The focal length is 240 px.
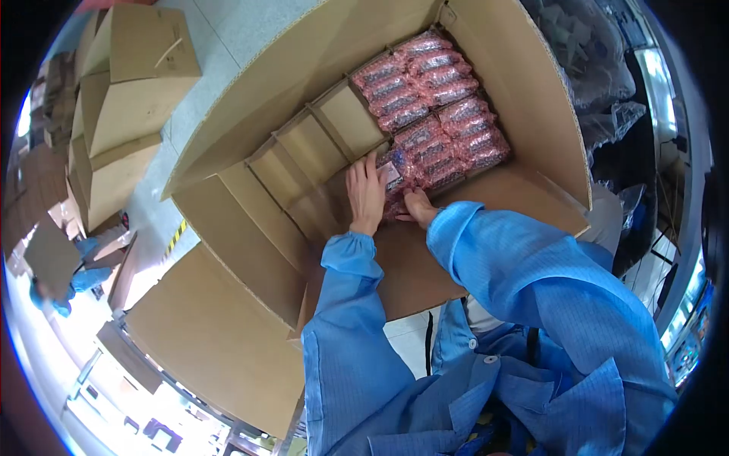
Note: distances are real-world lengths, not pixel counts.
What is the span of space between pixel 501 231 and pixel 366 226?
0.240 metres

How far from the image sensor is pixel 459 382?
0.218 meters

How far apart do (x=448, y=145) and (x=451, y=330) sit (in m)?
0.403

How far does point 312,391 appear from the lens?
0.224 metres

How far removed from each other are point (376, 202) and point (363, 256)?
4.38 inches

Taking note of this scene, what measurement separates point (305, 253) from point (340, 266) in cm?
26.8

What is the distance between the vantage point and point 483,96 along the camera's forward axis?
0.417 m

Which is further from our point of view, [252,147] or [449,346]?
[252,147]

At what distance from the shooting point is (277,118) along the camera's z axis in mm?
470

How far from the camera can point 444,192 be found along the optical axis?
534mm

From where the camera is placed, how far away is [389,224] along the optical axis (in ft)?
1.943

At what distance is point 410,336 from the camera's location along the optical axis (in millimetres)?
1134

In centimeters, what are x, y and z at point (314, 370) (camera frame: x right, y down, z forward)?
(-5.9, 17.8, 24.7)

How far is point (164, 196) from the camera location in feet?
1.038

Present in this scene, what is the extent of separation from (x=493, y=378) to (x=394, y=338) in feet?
3.774

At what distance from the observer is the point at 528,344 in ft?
0.995

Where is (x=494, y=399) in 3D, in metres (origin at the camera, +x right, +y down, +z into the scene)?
(0.133, 0.174, 0.159)

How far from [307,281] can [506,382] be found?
0.507 meters

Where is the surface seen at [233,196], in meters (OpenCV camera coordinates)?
(-0.310, -0.070, 0.500)
